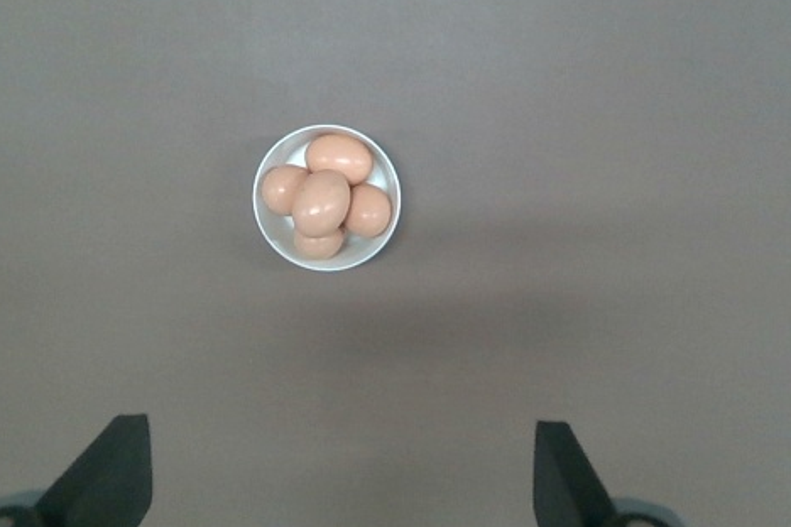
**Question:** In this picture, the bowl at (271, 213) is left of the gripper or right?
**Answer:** left

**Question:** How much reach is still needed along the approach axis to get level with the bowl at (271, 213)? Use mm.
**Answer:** 386

